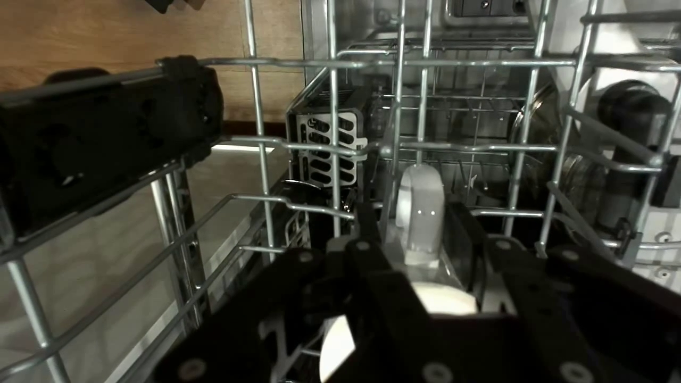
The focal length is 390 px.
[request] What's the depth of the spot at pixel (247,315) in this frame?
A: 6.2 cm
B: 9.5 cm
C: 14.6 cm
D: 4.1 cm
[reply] B
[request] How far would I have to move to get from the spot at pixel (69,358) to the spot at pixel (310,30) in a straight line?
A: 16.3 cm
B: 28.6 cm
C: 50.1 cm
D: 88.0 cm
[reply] C
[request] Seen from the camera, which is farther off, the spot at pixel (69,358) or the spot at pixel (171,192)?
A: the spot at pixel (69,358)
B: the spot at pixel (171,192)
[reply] A
